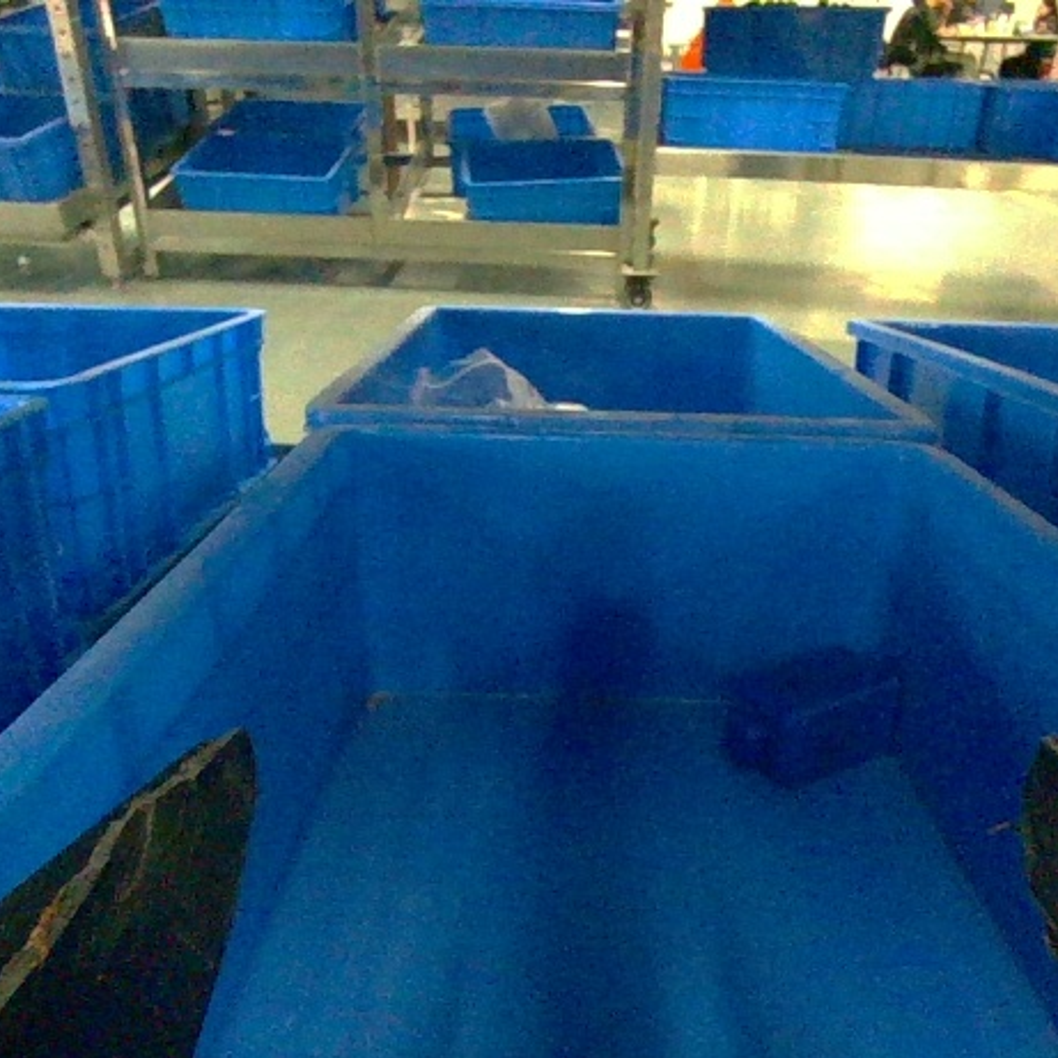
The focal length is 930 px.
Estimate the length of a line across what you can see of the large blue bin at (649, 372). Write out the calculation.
Physical size ~ 34.0 cm
Edges: (357, 367), (857, 377)
Apparent size = sqrt((857 - 357)**2 + (377 - 367)**2) = 500 px
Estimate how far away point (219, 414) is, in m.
0.83
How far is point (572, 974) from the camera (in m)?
0.36
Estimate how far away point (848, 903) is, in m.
0.39
